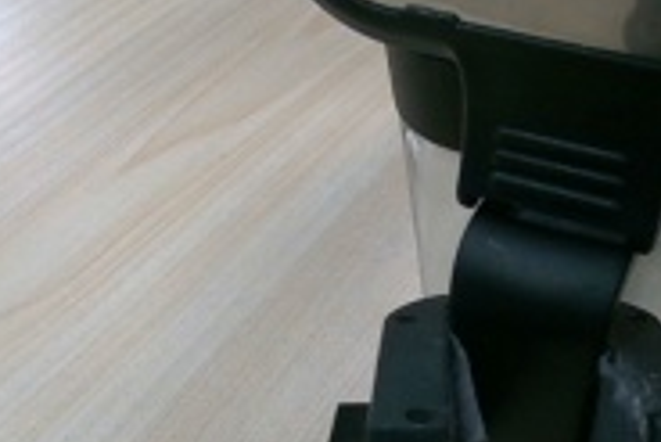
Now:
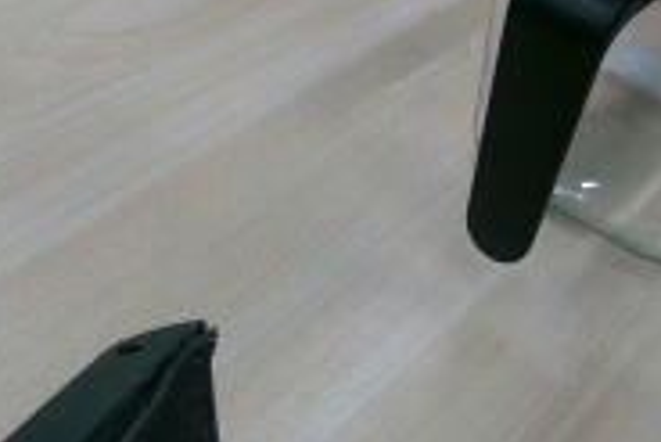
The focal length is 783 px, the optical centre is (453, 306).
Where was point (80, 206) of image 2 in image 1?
out of view
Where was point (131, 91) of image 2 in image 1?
[12, 398]
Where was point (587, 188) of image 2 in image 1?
hidden
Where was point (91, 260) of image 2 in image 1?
out of view
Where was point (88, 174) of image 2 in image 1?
out of view
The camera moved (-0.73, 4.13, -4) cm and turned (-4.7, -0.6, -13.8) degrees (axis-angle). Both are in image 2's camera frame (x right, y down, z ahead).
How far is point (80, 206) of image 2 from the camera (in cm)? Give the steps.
Match in image 1: out of view, so can't triangulate
Depth by eye ≈ 18.4 cm
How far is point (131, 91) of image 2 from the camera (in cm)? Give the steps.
Match in image 1: (12, 398)
Lens distortion: small
Corrected for the turn = (12, 398) rotated by (4.7, 0.6, 13.8) degrees = (22, 228)
Shift in y = 228 − 91 = 137 px
Pixels from centre = 228 − 306 = -78 px
Depth = (focal length × move down − pixels from centre × move ahead) / shift = (783 × 4.13 − (-78) × (-4)) / 137 = (3233.79 − 312) / 137 = 2921.79 / 137 = 21.3 cm
